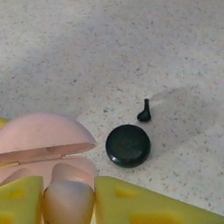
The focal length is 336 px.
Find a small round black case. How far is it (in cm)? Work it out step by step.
Location: (130, 145)
Endpoints: (112, 130), (143, 161)
Apparent size = √((143 - 112)² + (161 - 130)²) = 44 px
True size ≈ 4.8 cm
Depth = focal length × true size / apparent size = 336 × 4.8 / 44 = 36.7 cm
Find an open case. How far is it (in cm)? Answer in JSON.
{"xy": [38, 146], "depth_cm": 13.1}
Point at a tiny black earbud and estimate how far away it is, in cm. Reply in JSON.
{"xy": [144, 109], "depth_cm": 39.3}
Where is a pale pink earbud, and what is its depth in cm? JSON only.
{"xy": [69, 212], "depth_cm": 8.3}
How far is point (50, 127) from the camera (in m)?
0.134
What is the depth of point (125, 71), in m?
0.446
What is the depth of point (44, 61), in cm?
49.5
